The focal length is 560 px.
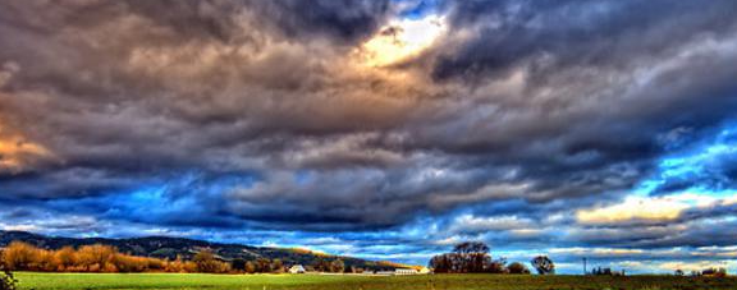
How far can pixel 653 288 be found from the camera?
200 ft

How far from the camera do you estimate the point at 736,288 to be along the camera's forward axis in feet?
214

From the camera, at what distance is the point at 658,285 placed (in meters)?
71.6

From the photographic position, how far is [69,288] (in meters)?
70.7

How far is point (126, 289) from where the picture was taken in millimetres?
71812

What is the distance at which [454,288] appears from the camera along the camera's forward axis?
7635 centimetres

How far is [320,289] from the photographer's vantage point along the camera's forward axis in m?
77.5

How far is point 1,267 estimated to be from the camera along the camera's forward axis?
116ft
